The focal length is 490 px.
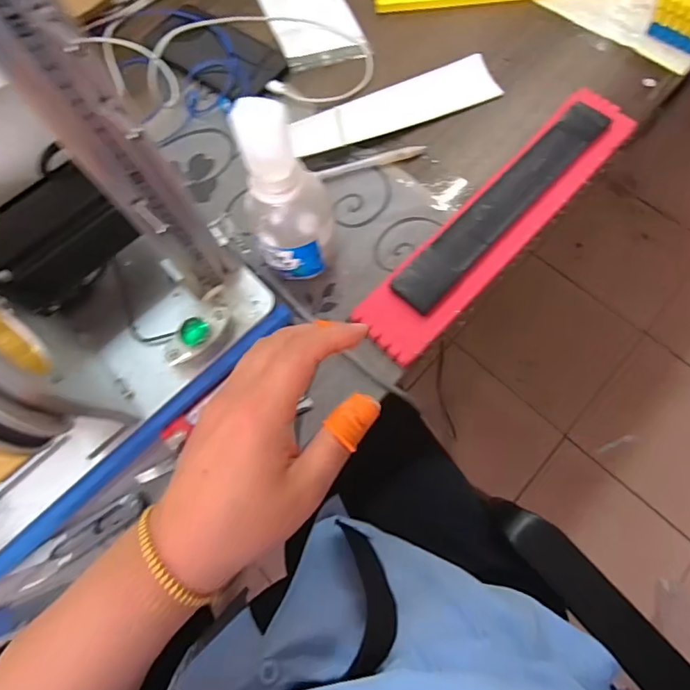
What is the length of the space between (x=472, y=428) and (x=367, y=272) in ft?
2.186

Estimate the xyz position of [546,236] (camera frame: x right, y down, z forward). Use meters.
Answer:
(0.485, -0.265, 1.119)

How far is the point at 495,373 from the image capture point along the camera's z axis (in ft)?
3.410

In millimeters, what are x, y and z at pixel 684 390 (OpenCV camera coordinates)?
(694, 86, 975)

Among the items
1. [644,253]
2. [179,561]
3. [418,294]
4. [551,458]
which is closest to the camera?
[179,561]

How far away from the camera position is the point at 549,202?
1.422ft

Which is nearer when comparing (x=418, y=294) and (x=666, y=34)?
(x=418, y=294)

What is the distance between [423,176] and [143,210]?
0.274m

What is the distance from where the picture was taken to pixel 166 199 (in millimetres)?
318

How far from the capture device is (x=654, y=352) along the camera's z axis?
1003 millimetres

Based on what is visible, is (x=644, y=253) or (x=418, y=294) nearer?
(x=418, y=294)

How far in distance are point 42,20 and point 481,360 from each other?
0.968m

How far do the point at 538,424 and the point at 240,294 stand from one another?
78.9cm

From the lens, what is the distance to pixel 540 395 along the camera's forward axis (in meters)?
1.016

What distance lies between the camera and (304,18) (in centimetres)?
55.0

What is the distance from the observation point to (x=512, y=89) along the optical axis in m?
0.493

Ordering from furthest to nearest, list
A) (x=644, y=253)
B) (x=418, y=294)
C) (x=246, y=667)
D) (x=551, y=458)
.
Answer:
(x=644, y=253), (x=551, y=458), (x=418, y=294), (x=246, y=667)

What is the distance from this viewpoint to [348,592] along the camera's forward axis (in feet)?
1.212

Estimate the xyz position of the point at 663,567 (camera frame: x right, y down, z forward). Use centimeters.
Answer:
(58.7, 40.0, 91.5)

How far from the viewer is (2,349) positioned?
0.296m

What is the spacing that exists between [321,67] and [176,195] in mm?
296

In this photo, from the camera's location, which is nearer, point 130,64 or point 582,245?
point 130,64

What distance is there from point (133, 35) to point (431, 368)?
79.1cm
